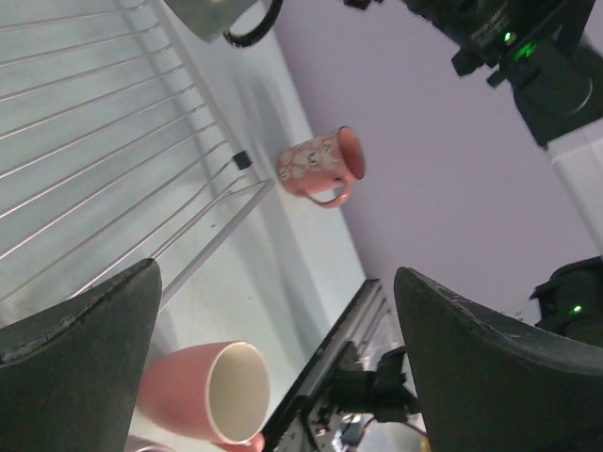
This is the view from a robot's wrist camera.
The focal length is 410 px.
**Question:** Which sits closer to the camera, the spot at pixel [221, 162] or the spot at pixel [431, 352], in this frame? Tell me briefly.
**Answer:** The spot at pixel [431, 352] is closest.

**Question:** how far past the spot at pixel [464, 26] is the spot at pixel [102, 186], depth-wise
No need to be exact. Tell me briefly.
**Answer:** 9 centimetres behind.

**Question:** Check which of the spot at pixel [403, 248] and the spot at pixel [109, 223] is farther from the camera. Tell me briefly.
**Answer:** That would be the spot at pixel [403, 248].

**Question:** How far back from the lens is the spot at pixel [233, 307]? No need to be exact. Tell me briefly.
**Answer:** Roughly 50 centimetres.

